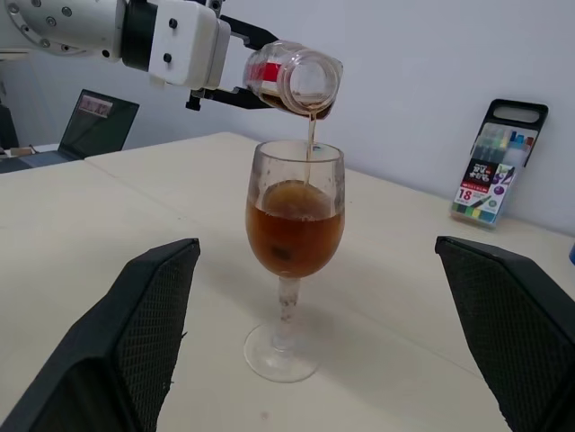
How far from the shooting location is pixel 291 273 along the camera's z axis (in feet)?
0.800

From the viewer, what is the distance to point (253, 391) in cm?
25.5

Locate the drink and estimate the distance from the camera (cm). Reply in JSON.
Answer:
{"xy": [296, 237], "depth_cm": 22.2}

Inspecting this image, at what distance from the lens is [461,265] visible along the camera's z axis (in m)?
0.089

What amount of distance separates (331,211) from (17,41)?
232 mm

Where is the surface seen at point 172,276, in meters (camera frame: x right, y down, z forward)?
(-0.026, 0.014, 0.081)

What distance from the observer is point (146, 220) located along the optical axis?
46.4cm

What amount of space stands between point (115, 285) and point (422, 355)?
11.50 inches

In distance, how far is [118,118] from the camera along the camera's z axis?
0.842m

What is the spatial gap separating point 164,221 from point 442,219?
42.2 cm

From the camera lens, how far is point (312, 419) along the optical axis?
23.9 cm

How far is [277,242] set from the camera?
226 millimetres

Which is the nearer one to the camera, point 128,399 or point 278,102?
point 128,399

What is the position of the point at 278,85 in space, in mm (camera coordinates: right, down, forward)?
(-3, -84, 226)

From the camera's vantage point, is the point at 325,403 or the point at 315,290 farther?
the point at 315,290

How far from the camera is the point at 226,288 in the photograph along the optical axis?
357 mm

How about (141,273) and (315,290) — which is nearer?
(141,273)

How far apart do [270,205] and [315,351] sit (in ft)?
0.472
